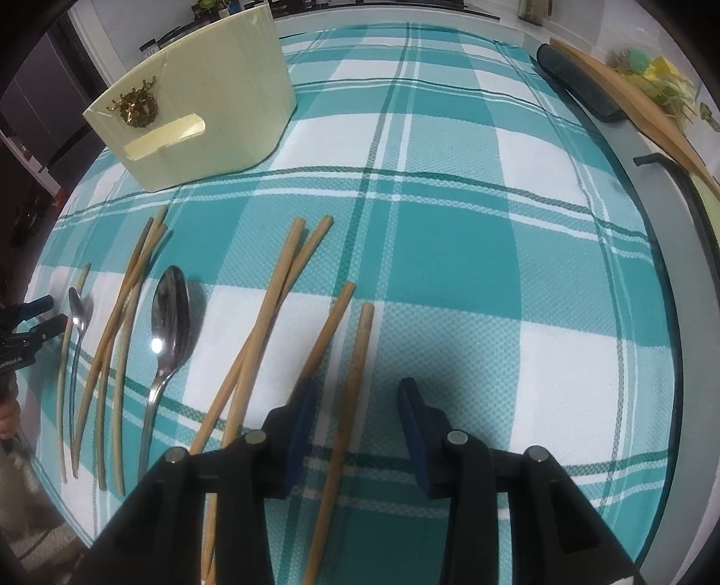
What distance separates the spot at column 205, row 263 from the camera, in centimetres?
Maybe 16.1 cm.
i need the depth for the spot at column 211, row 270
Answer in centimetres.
15.8 cm.
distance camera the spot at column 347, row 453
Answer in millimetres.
Roughly 115 mm from the viewpoint.
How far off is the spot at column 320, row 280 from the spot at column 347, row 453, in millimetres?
I get 89 mm.
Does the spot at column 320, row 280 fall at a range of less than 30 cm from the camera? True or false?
true
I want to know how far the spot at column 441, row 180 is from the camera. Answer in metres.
Estimated at 0.162 m.
